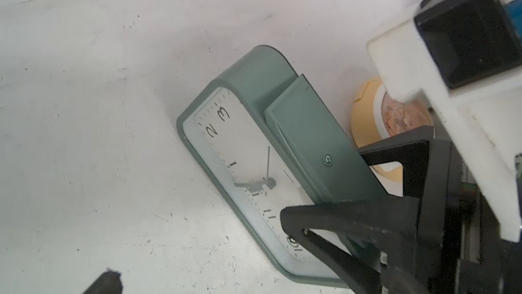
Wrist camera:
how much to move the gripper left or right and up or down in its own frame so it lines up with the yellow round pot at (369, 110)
right 12.0 cm, down 6.6 cm
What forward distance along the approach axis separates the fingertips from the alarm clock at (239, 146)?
roughly 11.6 cm
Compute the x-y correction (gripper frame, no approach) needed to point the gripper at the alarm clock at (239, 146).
left 0.5 cm, down 3.4 cm
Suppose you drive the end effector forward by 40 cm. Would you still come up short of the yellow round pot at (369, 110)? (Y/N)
N
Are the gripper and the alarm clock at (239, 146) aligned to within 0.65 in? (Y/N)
N
